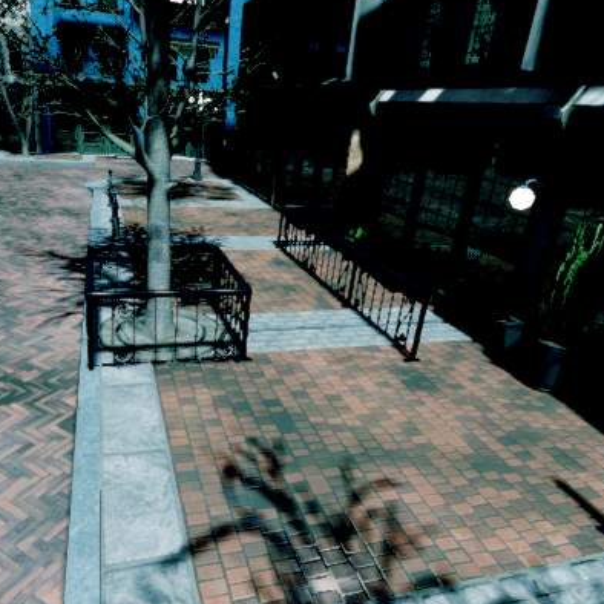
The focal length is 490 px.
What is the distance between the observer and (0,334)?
660 centimetres

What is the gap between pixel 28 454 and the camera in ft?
14.8

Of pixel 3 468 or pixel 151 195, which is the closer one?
pixel 3 468

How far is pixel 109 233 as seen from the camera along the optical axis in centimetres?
1170

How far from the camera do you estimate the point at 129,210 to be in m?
14.4

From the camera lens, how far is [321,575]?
375 cm

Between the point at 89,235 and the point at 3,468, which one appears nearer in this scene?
the point at 3,468

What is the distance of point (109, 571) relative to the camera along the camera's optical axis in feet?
11.2

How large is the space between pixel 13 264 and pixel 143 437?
6587mm

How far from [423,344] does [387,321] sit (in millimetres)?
677

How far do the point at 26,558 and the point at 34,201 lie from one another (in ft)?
46.2

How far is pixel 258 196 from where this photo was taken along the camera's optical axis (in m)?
20.0

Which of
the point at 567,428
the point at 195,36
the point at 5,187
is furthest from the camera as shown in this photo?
the point at 5,187

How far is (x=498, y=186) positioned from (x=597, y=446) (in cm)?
452

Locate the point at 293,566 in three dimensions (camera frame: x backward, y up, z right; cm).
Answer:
(-378, -201, -9)

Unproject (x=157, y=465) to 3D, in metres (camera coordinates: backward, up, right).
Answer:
(-4.49, -1.54, -1.38)

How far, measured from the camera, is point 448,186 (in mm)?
9890

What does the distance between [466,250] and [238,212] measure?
327 inches

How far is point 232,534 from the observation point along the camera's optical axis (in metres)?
3.94

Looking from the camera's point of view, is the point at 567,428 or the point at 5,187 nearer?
the point at 567,428

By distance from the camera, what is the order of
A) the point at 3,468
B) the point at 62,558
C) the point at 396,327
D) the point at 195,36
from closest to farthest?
1. the point at 62,558
2. the point at 3,468
3. the point at 396,327
4. the point at 195,36

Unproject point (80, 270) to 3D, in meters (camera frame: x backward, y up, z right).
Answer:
(-9.45, 0.64, -4.53)

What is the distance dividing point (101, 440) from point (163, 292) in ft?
6.19
